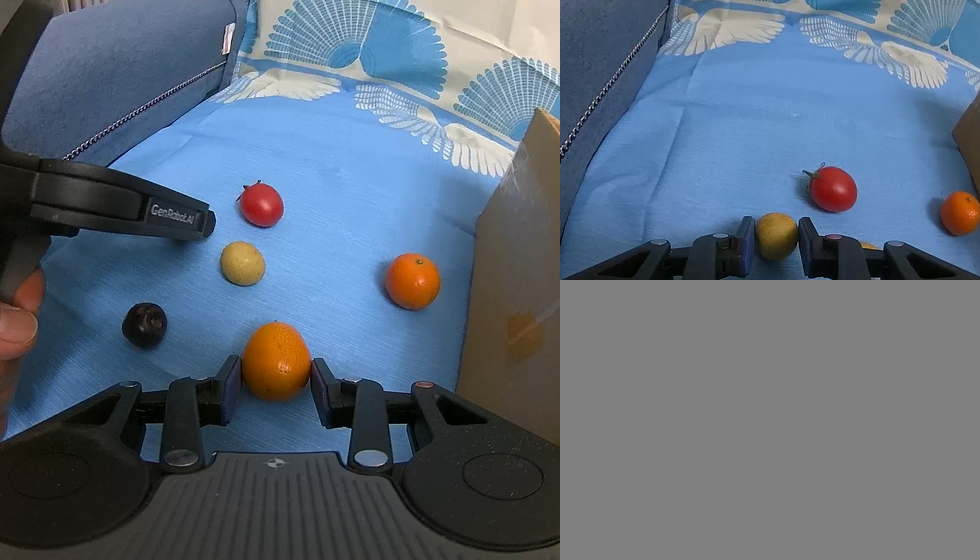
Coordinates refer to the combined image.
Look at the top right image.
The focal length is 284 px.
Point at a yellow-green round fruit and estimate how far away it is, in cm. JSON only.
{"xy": [777, 236], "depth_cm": 13.6}
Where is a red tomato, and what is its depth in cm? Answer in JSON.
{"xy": [832, 188], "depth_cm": 19.0}
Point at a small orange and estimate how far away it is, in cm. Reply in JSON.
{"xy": [960, 212], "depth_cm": 19.8}
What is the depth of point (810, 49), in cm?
36.2
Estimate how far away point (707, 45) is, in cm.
34.3
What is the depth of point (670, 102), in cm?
24.6
